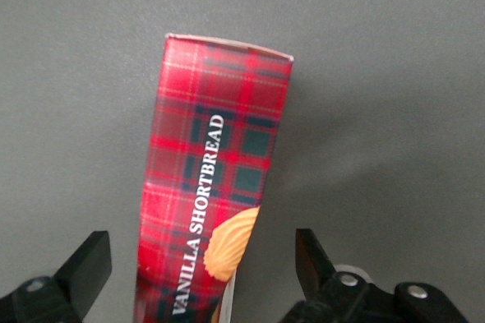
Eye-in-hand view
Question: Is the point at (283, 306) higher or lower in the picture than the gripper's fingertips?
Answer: Lower.

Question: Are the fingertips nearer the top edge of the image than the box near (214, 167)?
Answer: No.

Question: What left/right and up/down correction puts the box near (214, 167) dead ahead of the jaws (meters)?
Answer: Right 0.009 meters and up 0.051 meters.

